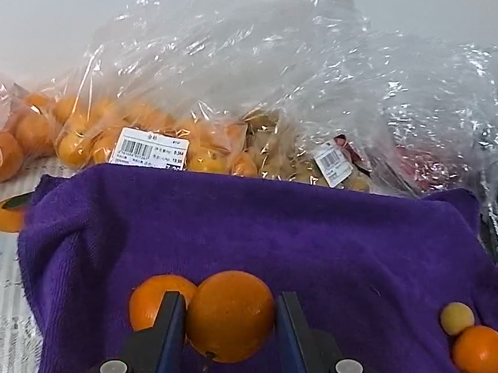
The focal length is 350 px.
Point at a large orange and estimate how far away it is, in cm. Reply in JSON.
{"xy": [230, 312], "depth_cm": 11.1}
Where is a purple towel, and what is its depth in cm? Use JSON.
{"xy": [374, 265], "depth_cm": 26.0}
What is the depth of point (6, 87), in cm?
24.6
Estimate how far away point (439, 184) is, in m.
0.323
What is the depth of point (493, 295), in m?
0.235
